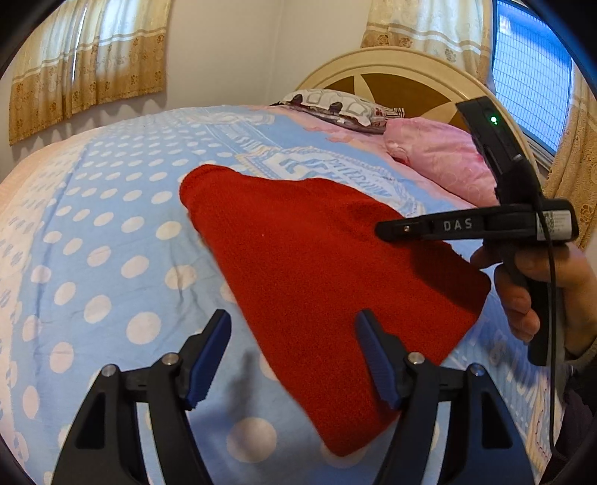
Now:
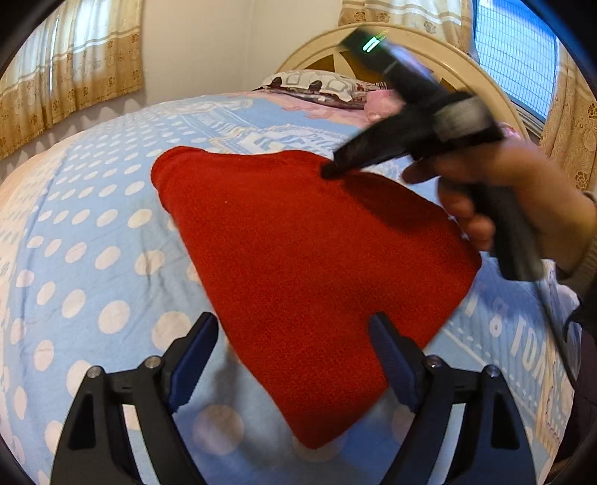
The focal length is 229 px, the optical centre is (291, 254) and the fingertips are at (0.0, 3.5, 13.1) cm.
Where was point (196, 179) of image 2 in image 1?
[228, 200]
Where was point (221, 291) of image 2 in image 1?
[254, 312]
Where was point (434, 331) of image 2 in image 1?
[441, 357]
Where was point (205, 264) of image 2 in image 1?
[238, 285]
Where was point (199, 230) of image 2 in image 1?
[231, 251]
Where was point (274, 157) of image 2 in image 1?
[301, 184]
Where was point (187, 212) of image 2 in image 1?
[219, 232]
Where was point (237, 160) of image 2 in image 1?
[266, 185]
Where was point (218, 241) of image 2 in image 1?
[249, 263]
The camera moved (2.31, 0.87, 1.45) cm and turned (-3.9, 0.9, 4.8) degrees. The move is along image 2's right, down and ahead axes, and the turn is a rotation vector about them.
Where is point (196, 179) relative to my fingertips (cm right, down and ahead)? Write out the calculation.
In image 1: (228, 200)
Lens distortion: too large to triangulate
Depth ≈ 17.8 cm
Right of the camera ≈ -8.2 cm
Down from the camera ≈ -6.5 cm
From the fingertips = (right, down, depth) − fingertips = (-8.2, -6.5, 17.8) − (0.0, 3.5, 13.1) = (-8.2, -10.0, 4.7) cm
Is that point where the fingertips would close? no
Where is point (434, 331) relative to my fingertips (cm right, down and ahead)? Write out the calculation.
In image 1: (441, 357)
Lens distortion: too large to triangulate
Depth ≈ 12.4 cm
Right of the camera ≈ 9.5 cm
Down from the camera ≈ 5.1 cm
From the fingertips = (right, down, depth) − fingertips = (9.5, 5.1, 12.4) − (0.0, 3.5, 13.1) = (9.5, 1.6, -0.7) cm
Is that point where the fingertips would close? no
